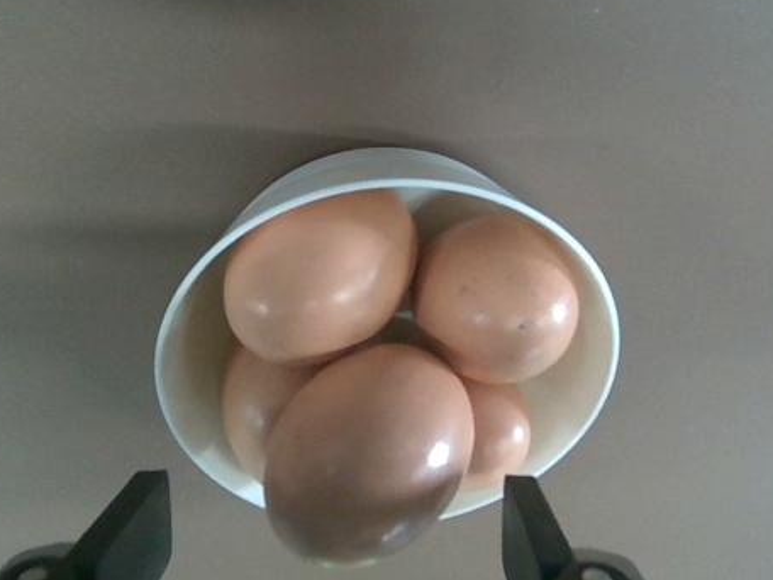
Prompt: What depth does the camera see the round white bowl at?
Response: Maybe 16.4 cm.

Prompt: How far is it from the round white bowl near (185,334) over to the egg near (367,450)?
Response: Estimated: 5.5 cm.

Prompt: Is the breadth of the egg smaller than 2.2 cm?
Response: No

